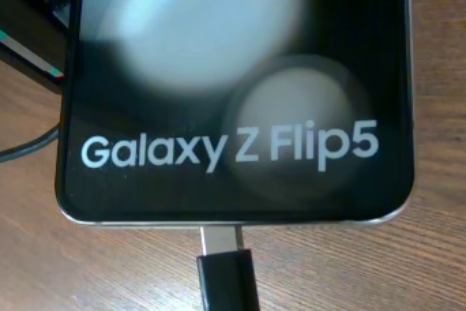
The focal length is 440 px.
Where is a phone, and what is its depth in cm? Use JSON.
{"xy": [239, 98], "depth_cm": 8.5}
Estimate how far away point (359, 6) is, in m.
0.08
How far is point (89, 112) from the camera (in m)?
0.09
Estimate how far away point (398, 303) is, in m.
0.17
